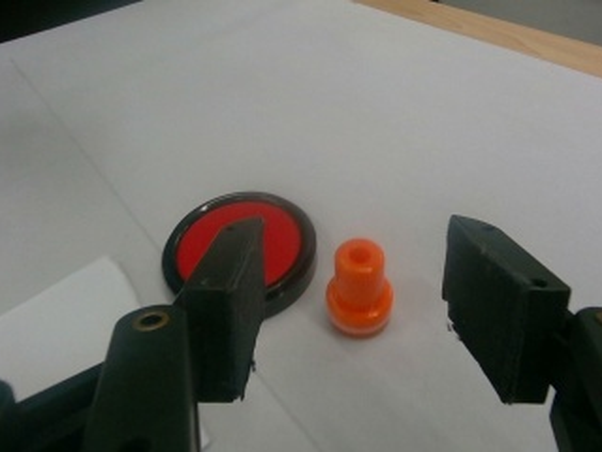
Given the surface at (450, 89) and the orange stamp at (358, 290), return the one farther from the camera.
The surface at (450, 89) is deeper.
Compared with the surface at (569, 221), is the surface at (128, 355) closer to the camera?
Yes
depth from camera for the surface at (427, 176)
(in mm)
I'd say 222 millimeters.
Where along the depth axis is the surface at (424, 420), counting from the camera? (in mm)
I'd say 137 millimeters.
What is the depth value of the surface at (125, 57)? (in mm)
Its depth is about 363 millimeters.
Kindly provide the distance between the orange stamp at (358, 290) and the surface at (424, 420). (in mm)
I get 49 millimeters.
